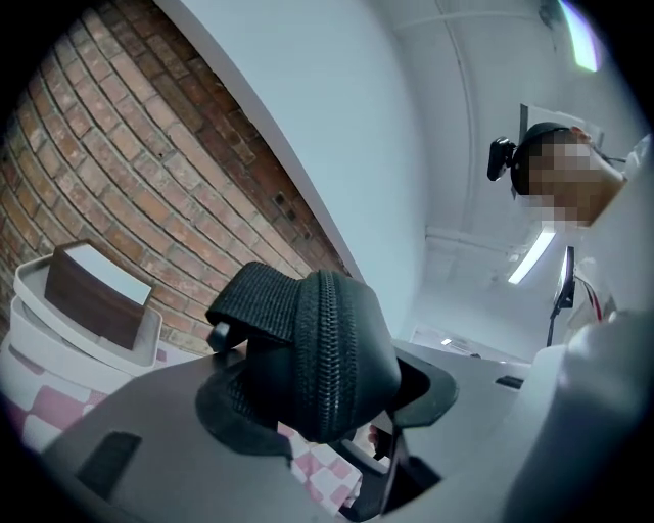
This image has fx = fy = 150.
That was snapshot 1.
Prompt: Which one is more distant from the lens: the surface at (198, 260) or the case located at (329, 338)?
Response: The surface at (198, 260)

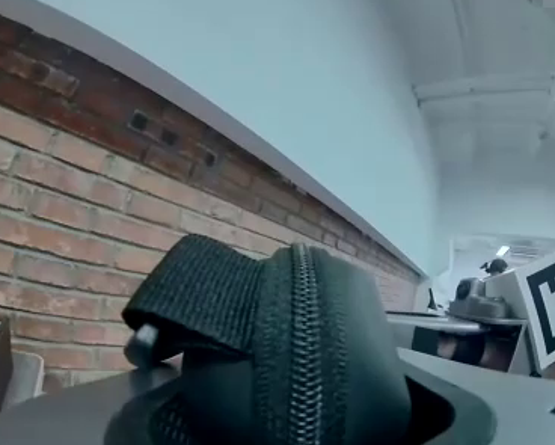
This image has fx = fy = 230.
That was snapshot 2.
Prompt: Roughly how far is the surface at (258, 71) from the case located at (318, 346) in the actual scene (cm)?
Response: ~60.1 cm

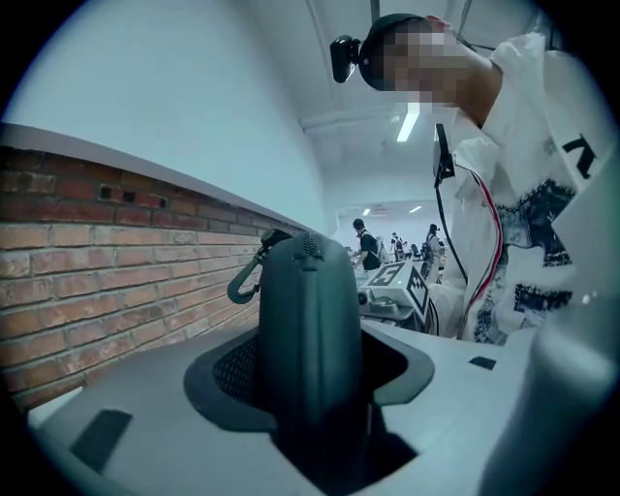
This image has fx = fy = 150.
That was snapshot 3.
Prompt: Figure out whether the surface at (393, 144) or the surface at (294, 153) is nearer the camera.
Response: The surface at (294, 153)

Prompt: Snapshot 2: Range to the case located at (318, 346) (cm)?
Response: ~6.4 cm

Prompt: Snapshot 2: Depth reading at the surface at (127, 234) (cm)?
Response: ~45.3 cm

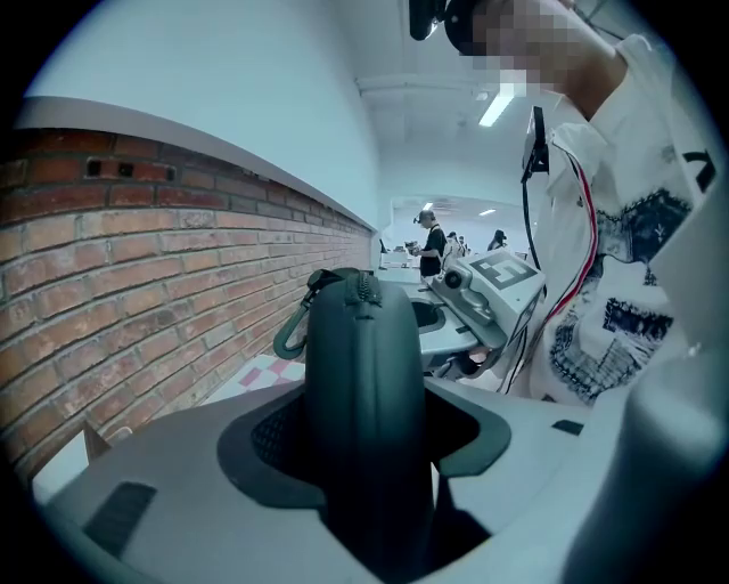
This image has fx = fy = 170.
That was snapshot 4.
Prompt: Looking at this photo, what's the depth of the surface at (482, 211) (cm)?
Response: ~291.6 cm

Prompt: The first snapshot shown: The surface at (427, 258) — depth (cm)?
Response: ~240.2 cm

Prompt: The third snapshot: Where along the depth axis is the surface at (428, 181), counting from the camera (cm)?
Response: ~226.3 cm

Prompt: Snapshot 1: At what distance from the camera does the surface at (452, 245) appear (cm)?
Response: ~181.3 cm

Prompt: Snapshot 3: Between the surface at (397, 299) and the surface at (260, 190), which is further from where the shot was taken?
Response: The surface at (260, 190)

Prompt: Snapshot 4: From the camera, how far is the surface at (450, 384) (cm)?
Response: ~9.0 cm

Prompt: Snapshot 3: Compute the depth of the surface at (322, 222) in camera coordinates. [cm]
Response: ~239.4 cm

